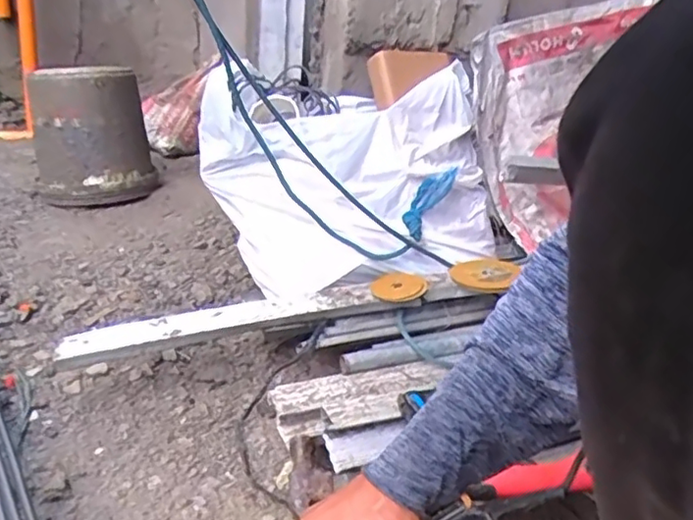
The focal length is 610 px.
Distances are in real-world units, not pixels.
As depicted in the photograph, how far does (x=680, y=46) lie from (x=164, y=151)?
6.422 ft

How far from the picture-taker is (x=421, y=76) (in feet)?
3.119

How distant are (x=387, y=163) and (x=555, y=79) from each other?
0.405 m

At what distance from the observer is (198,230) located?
137.1 centimetres

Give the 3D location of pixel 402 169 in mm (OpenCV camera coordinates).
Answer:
(85, -137, 918)

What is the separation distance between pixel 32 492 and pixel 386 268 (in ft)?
1.709

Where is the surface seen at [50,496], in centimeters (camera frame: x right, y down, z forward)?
(-33.0, 26.4, 68.0)

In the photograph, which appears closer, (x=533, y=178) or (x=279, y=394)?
(x=279, y=394)

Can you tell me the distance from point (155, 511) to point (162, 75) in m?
2.137

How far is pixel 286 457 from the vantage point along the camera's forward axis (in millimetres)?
747

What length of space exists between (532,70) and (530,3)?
11.0 centimetres

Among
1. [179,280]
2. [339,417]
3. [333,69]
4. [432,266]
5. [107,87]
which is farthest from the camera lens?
[107,87]

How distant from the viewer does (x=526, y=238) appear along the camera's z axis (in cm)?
109.7

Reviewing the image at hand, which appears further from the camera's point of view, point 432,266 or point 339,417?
point 432,266

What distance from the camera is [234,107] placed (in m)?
0.889

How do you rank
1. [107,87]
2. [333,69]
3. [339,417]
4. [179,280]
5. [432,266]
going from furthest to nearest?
[107,87]
[179,280]
[333,69]
[432,266]
[339,417]

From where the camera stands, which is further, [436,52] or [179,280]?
[179,280]

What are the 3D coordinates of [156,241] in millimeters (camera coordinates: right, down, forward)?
(-410, -39, 1315)

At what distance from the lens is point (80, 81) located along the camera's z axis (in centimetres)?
134.1

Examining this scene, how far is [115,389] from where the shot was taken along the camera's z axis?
86.8 centimetres

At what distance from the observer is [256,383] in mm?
873

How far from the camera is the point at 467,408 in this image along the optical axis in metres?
0.441

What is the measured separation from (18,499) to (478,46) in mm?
904
